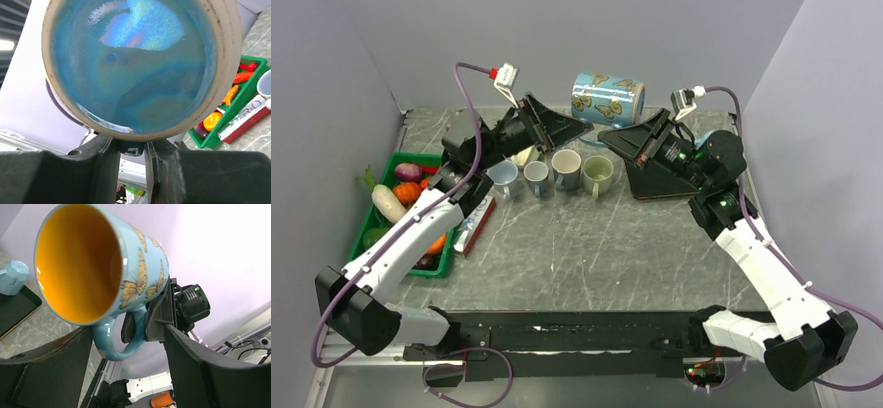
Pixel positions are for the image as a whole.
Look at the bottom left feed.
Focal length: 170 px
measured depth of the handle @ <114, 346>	138mm
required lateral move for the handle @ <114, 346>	left
